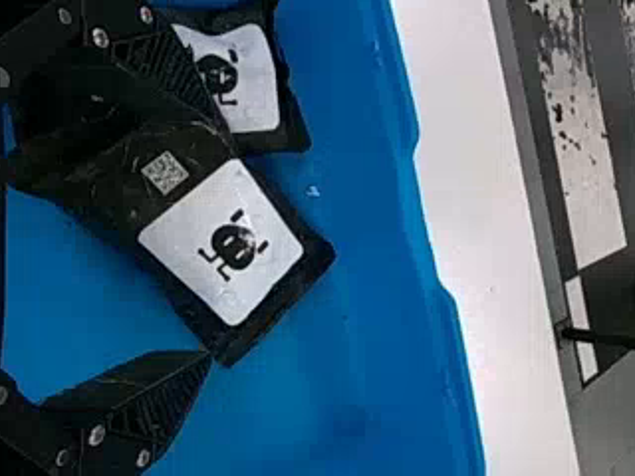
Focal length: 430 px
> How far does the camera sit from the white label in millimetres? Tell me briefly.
In camera coordinates, the white label has a depth of 180 mm.
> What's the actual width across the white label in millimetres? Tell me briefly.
The width of the white label is 14 mm.
